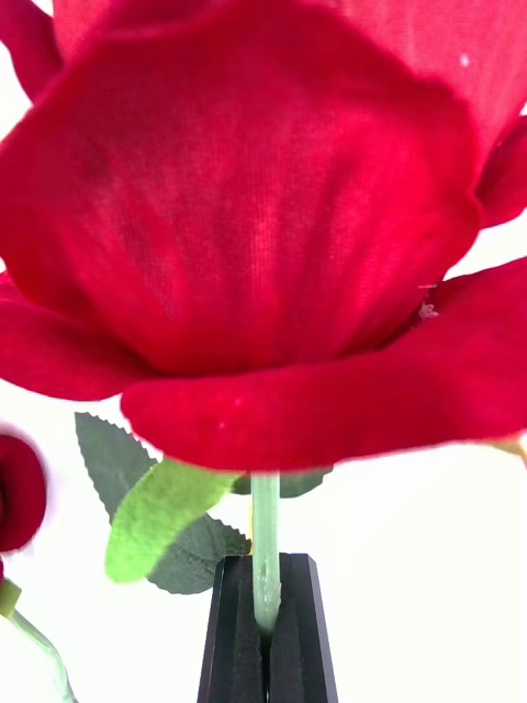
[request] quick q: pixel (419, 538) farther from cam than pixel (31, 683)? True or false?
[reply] false
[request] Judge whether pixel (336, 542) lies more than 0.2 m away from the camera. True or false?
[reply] false
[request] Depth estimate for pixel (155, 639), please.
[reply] about 0.173 m
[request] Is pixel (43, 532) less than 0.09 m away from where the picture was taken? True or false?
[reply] false
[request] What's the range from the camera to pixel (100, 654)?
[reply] about 0.183 m
